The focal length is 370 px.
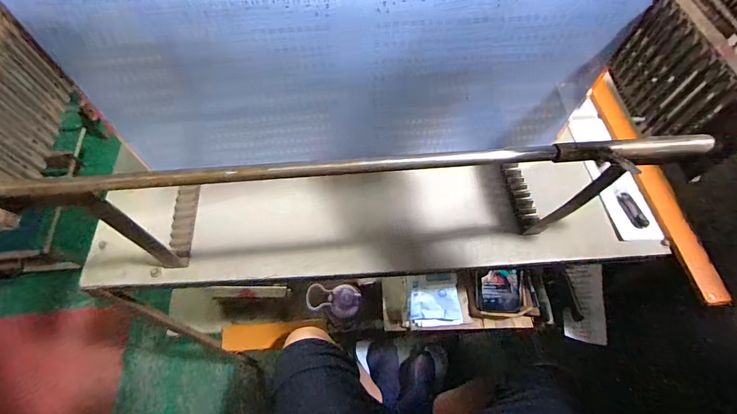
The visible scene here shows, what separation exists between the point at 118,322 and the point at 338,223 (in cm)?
103.2

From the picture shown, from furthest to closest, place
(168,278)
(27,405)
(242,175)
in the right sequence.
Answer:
(27,405)
(168,278)
(242,175)

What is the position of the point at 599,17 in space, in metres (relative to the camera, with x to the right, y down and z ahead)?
(0.221, -0.182, 0.351)

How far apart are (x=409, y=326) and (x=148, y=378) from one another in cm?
85.0

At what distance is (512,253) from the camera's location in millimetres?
482

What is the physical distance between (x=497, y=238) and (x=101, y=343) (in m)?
1.236

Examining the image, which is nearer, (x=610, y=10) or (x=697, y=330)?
(x=610, y=10)

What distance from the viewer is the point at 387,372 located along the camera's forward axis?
104.7cm

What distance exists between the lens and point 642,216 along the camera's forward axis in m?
0.494

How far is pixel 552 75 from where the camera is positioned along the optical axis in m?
0.415

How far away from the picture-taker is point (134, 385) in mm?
1030

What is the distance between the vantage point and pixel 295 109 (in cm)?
50.1

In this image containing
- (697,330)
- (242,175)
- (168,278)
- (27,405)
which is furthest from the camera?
(27,405)

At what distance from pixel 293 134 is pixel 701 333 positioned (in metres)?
0.648

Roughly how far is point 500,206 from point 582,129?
9.37 inches

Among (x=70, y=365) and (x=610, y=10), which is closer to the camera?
(x=610, y=10)

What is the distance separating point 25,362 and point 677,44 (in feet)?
5.128

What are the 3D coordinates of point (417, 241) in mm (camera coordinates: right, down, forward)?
(67, 48, 501)

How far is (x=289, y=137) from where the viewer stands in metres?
0.529

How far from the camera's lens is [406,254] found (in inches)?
19.71

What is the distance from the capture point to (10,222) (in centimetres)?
28.1

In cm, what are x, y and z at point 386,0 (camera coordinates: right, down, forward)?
(1.6, -18.2, 32.3)

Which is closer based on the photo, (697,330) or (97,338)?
(697,330)
